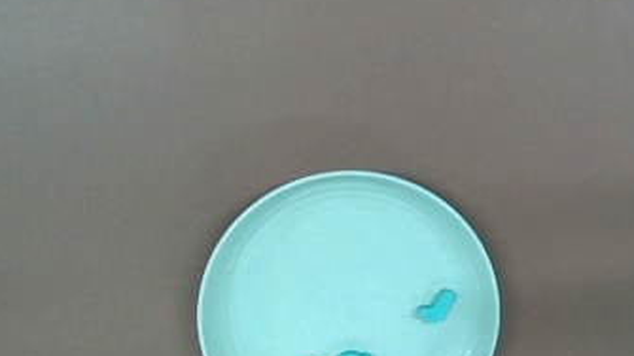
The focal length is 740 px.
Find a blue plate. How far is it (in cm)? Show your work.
Location: (347, 260)
Edge pixels: (197, 314), (498, 314)
Span in the image = 498 - 197 = 301 px
True span ≈ 20.0 cm
Distance from the camera = focal length × true span / span in the image = 740 × 20.0 / 301 = 49.2 cm
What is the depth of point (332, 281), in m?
0.50
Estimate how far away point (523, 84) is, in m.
0.49
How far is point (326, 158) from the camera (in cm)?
49.0
